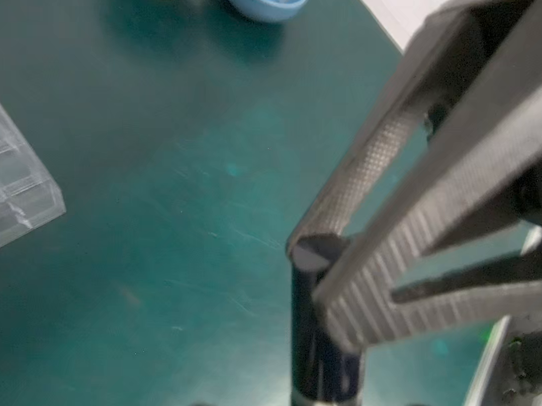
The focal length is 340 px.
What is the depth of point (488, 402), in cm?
37.0
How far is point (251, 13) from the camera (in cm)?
37.4
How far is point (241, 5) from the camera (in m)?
0.366
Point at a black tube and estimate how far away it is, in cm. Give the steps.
Pixel: (328, 378)
Edges: (293, 377), (362, 377)
Apparent span = 362 - 293 = 69 px
Physical span ≈ 1.9 cm
Distance from the camera = focal length · physical span / apparent span = 340 · 1.9 / 69 = 9.4 cm
